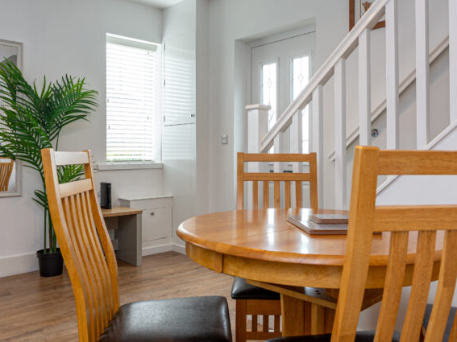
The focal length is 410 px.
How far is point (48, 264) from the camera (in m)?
3.549
